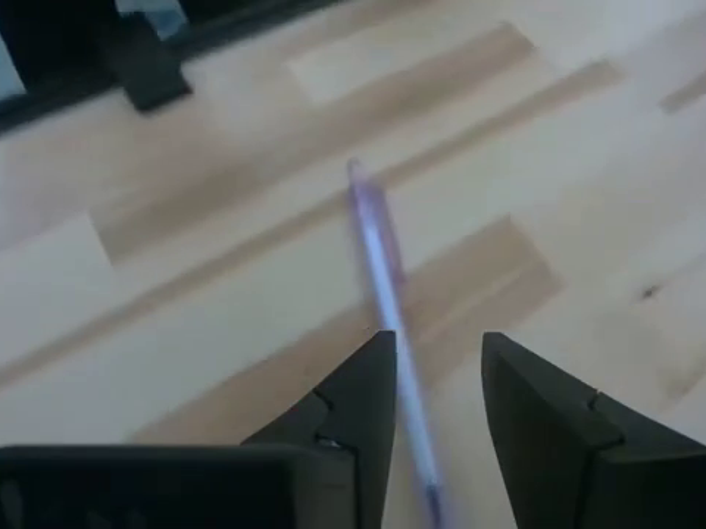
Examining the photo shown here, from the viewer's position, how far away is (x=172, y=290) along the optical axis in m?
0.184

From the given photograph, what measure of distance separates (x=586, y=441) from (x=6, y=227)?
22.0 cm

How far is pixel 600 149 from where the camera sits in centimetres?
20.8

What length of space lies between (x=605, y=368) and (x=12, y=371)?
20.7cm

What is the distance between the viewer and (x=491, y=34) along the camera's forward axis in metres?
0.241

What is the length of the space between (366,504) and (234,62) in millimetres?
222

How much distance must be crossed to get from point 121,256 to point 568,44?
0.765ft

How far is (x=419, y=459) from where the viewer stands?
154 mm

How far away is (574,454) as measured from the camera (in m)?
0.060

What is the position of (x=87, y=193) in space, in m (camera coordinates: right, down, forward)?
(-0.108, -0.029, 0.205)

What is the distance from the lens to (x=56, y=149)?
21.6 centimetres

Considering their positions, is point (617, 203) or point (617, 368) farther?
point (617, 203)

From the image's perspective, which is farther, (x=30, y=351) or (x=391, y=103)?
(x=391, y=103)

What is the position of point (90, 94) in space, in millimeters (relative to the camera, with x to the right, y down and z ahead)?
(-119, -78, 228)

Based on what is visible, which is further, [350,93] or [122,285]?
[350,93]

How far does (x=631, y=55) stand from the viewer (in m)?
0.233

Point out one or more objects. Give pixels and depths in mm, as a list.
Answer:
- pen [390,300]: 179 mm

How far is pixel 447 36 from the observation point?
0.241 metres
